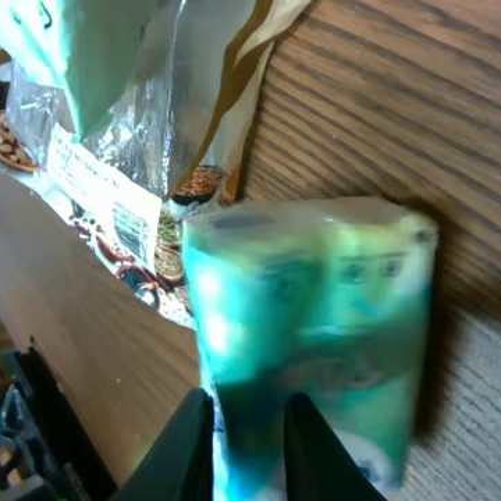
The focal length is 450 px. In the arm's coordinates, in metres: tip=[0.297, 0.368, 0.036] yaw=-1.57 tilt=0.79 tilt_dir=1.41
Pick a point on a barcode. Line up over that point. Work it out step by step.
Barcode: pixel (131, 227)
Spot straight below the gripper: (260, 413)
Offset right in the picture ≈ -0.075 m
Offset up in the picture ≈ 0.022 m
Picture right, in the arm's axes = (cos(yaw), sin(yaw)) = (cos(-1.57), sin(-1.57)) = (0.001, -1.000)
Picture up, in the arm's axes = (-sin(yaw), cos(yaw)) = (1.000, 0.001)
Move = offset right × picture right + offset up × picture up = -0.075 × (0.001, -1.000) + 0.022 × (1.000, 0.001) = (0.022, 0.075) m
Goal = tip + move = (0.297, 0.368) + (0.022, 0.075) = (0.319, 0.443) m
Length of the move = √(0.022² + 0.075²) = 0.078 m
Lined up already (within 0.02 m)? 0.078 ≥ 0.02, so no
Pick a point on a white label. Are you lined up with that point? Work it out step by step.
White label: pixel (93, 183)
Spot straight below the gripper: (260, 413)
Offset right in the picture ≈ -0.084 m
Offset up in the picture ≈ 0.037 m
Picture right, in the arm's axes = (cos(yaw), sin(yaw)) = (cos(-1.57), sin(-1.57)) = (0.001, -1.000)
Picture up, in the arm's axes = (-sin(yaw), cos(yaw)) = (1.000, 0.001)
Move = offset right × picture right + offset up × picture up = -0.084 × (0.001, -1.000) + 0.037 × (1.000, 0.001) = (0.037, 0.084) m
Goal = tip + move = (0.297, 0.368) + (0.037, 0.084) = (0.334, 0.452) m
Length of the move = √(0.037² + 0.084²) = 0.092 m
Lined up (within 0.02 m)? 0.092 ≥ 0.02, so no
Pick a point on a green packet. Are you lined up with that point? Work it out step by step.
Green packet: pixel (311, 270)
Spot straight below the gripper: (260, 413)
Offset right in the picture ≈ 0.003 m
Offset up in the picture ≈ 0.030 m
Picture right, in the arm's axes = (cos(yaw), sin(yaw)) = (cos(-1.57), sin(-1.57)) = (0.001, -1.000)
Picture up, in the arm's axes = (-sin(yaw), cos(yaw)) = (1.000, 0.001)
Move = offset right × picture right + offset up × picture up = 0.003 × (0.001, -1.000) + 0.030 × (1.000, 0.001) = (0.030, -0.003) m
Goal = tip + move = (0.297, 0.368) + (0.030, -0.003) = (0.327, 0.365) m
Length of the move = √(0.030² + (-0.003)²) = 0.030 m
Lined up (within 0.02 m)? 0.030 ≥ 0.02, so no
